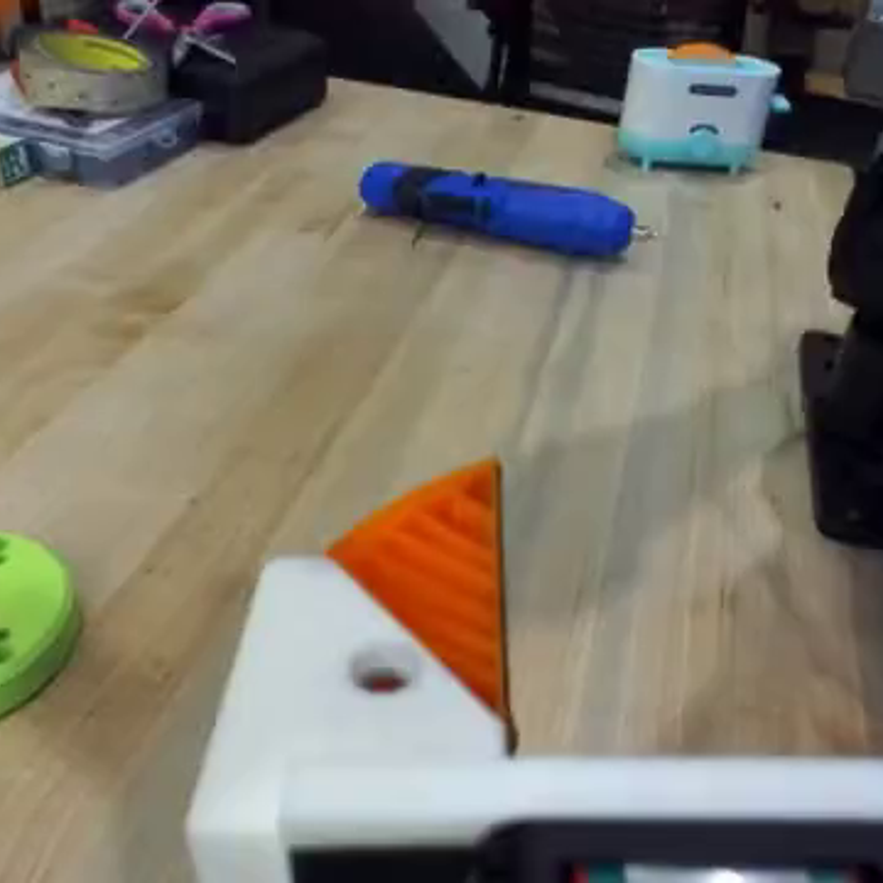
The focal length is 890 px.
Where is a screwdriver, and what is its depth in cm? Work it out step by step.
Pixel: (499, 209)
Edges: (358, 189), (637, 231)
Size in the image = √((637 − 358)² + (231 − 189)²) = 282 px
Real size ≈ 21.0 cm
Depth = focal length × real size / size in the image = 890 × 21.0 / 282 = 66.3 cm
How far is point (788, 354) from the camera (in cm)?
57.3
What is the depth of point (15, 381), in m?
0.47
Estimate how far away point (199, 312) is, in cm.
54.1
